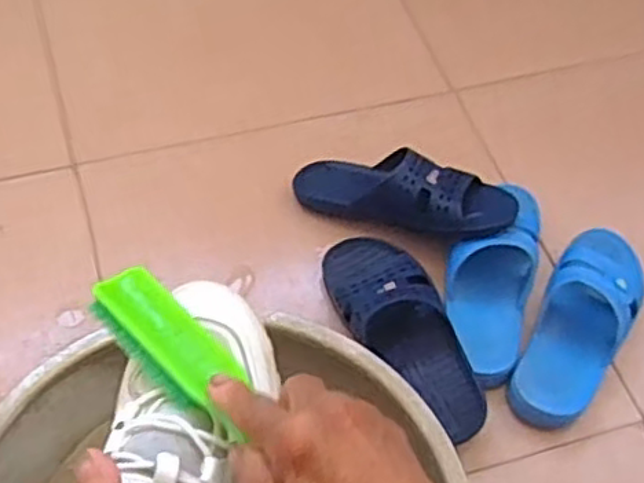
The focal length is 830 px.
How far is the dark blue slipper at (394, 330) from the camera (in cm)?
85.8
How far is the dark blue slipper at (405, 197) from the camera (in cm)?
93.4
